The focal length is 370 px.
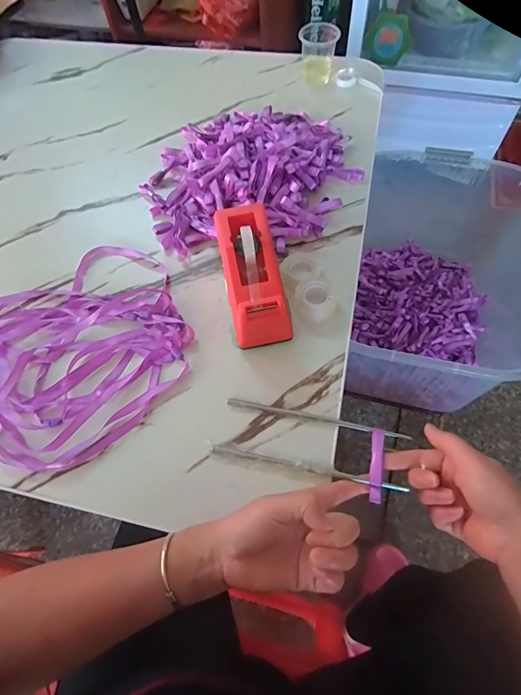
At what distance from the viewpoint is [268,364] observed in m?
0.408

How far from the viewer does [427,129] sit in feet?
4.591

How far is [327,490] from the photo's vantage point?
32.8 cm

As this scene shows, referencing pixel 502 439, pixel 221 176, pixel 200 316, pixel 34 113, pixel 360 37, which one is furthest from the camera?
pixel 360 37

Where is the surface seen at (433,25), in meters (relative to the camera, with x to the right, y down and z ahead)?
(0.549, -1.021, 1.185)

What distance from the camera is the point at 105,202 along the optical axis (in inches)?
21.29

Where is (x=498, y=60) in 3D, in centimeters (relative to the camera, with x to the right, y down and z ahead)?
(77.2, -92.8, 121.0)

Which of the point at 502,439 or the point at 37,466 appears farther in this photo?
the point at 502,439

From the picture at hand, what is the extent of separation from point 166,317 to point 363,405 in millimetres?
875

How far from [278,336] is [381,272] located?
577 mm

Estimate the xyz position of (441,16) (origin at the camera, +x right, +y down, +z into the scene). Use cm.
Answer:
(58.8, -107.3, 121.1)

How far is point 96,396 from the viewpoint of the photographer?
0.388m

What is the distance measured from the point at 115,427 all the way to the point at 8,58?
85.1cm

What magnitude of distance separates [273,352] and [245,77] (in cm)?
56.8

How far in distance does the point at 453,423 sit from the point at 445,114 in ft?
3.608

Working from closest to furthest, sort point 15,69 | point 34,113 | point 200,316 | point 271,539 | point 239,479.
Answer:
1. point 271,539
2. point 239,479
3. point 200,316
4. point 34,113
5. point 15,69

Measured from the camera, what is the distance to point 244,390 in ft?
1.284

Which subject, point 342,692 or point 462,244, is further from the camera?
point 462,244

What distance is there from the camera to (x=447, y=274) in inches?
35.46

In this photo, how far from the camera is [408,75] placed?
4.248ft

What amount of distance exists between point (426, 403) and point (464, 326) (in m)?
0.183

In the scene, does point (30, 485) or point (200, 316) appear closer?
point (30, 485)

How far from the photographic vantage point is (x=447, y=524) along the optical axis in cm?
32.7
